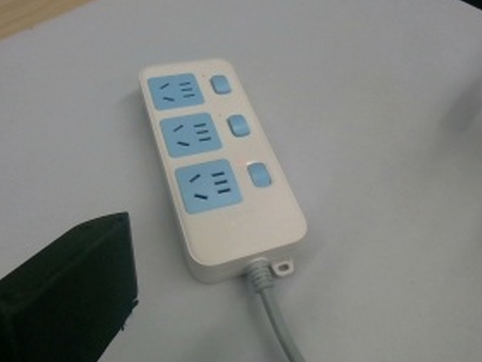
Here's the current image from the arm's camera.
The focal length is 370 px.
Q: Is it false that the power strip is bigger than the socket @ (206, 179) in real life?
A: No
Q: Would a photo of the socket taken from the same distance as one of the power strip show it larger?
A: No
